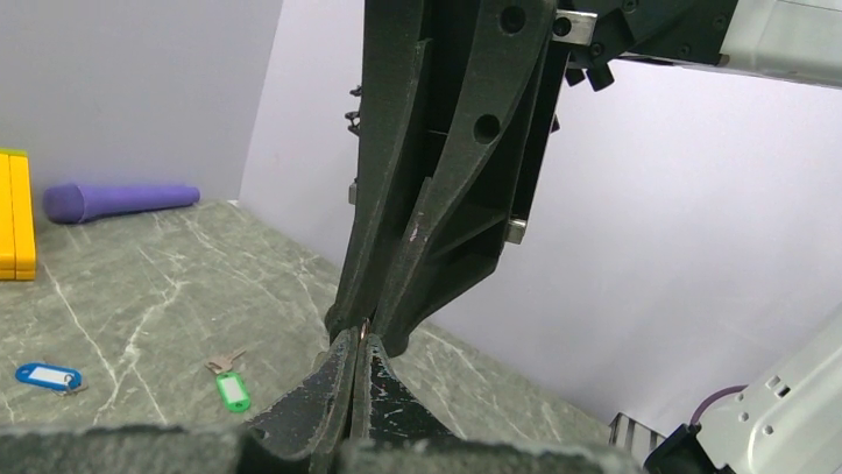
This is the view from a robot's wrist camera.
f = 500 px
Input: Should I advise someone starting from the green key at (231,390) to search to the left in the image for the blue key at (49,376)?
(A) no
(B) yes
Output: B
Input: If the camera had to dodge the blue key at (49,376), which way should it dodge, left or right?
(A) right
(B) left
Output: A
